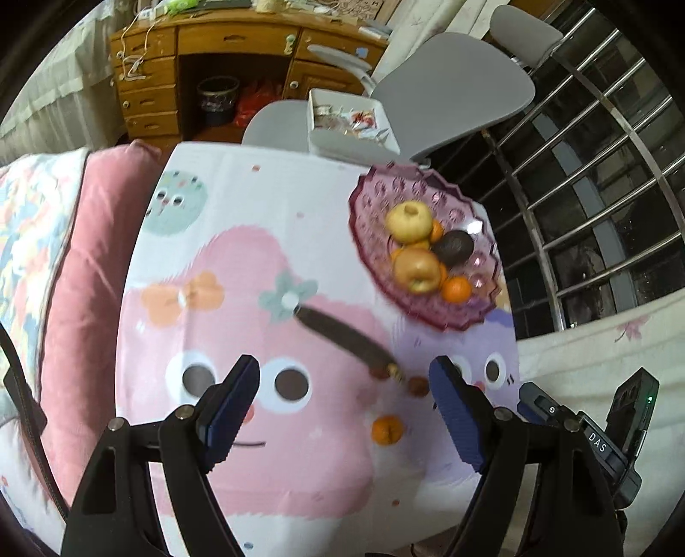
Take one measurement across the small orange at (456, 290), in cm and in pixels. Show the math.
Physical span ≈ 3.8 cm
Edges: (456, 276), (456, 303)
Span in pixels = 303 - 276 = 27 px
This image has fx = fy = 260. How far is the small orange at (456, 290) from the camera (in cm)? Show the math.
Distance = focal length * physical span / span in pixels = 260 * 3.8 / 27 = 36.6 cm
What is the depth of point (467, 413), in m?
0.075
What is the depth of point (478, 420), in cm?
7.0
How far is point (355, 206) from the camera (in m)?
0.323
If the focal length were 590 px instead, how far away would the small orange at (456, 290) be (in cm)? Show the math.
Distance = focal length * physical span / span in pixels = 590 * 3.8 / 27 = 83.0 cm
